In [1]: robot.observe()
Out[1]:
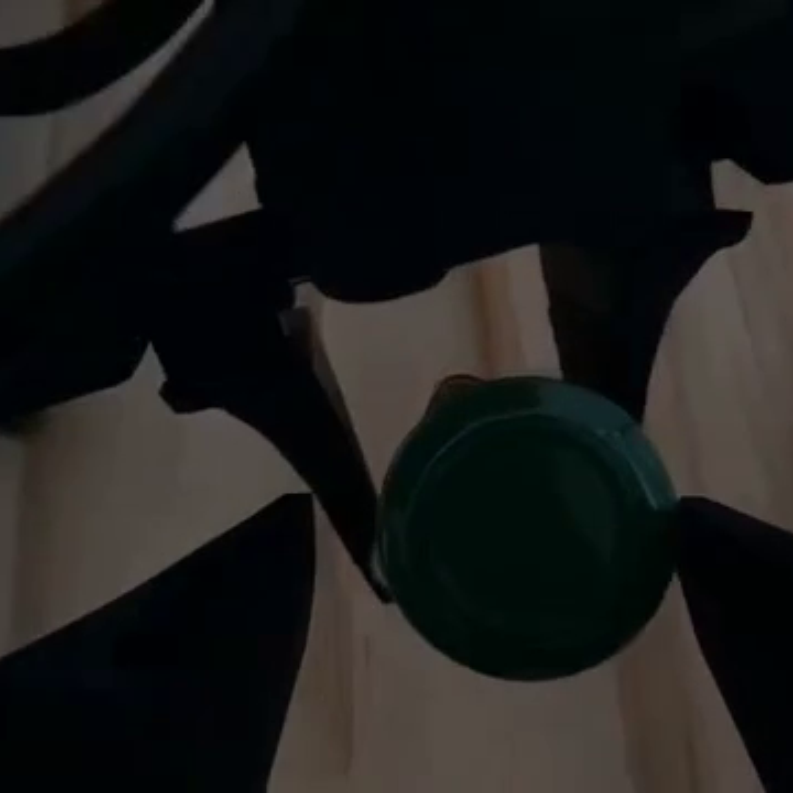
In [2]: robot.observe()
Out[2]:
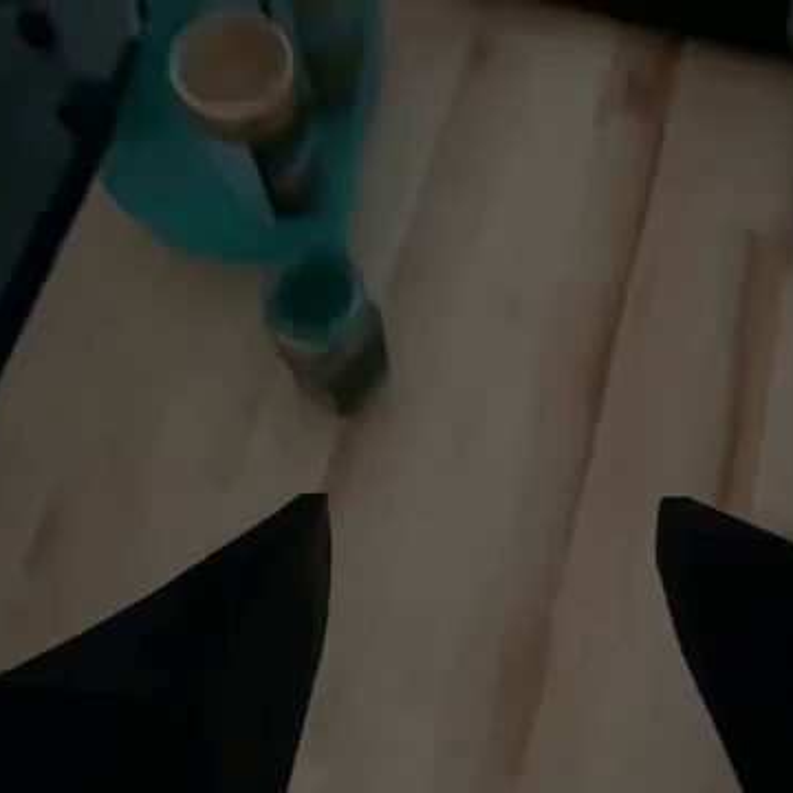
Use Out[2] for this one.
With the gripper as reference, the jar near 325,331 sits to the left.
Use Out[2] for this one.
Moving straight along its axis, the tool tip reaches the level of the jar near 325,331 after 20 centimetres.
